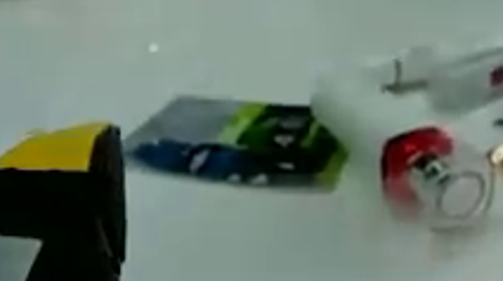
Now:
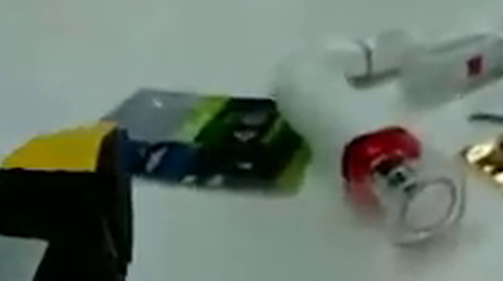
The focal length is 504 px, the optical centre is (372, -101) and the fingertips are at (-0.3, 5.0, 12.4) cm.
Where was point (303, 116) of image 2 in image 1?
[339, 121]
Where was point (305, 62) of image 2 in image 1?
[340, 73]
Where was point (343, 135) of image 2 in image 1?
[380, 136]
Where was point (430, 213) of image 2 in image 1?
[462, 202]
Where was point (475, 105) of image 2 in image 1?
[499, 111]
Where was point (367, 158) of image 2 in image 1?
[404, 155]
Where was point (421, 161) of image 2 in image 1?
[453, 156]
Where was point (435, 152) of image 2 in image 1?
[466, 147]
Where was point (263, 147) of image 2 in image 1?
[302, 150]
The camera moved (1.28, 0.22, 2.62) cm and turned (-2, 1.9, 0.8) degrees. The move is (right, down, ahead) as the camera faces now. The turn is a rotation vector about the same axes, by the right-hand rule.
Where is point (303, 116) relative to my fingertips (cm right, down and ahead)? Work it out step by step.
Same point in image 1: (339, 121)
Lens distortion: too large to triangulate
Depth ≈ 27.5 cm
Right of the camera ≈ -4.1 cm
Down from the camera ≈ 12.8 cm
From the fingertips = (right, down, depth) - fingertips = (-4.1, 12.8, 27.5) - (-0.3, 5.0, 12.4) = (-3.8, 7.8, 15.1) cm
Between the fingers? no
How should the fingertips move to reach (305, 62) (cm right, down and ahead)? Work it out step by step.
Same point in image 1: (340, 73)
Lens distortion: too large to triangulate
Depth ≈ 33.5 cm
Right of the camera ≈ -4.7 cm
Down from the camera ≈ 11.3 cm
From the fingertips = (right, down, depth) - fingertips = (-4.7, 11.3, 33.5) - (-0.3, 5.0, 12.4) = (-4.4, 6.3, 21.1) cm
Between the fingers? no
